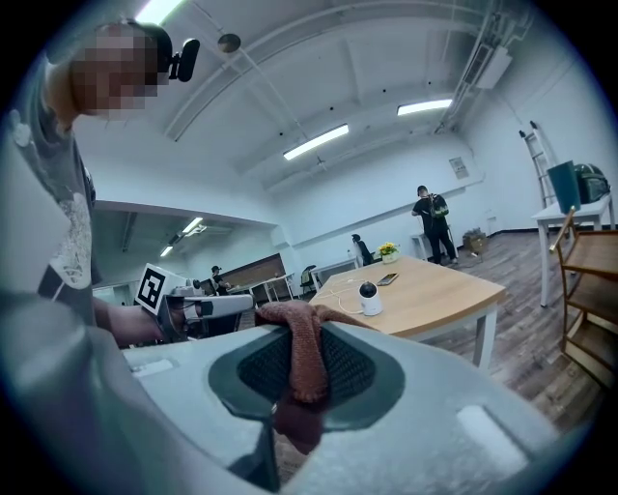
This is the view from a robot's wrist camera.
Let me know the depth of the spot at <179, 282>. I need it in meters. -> 0.19 m or so.
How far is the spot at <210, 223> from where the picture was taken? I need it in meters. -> 4.11 m from the camera.
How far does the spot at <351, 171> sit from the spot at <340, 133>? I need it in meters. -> Straight line: 1.38 m.
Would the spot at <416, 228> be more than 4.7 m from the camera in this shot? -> No
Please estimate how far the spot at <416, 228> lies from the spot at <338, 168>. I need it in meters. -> Just about 2.45 m.
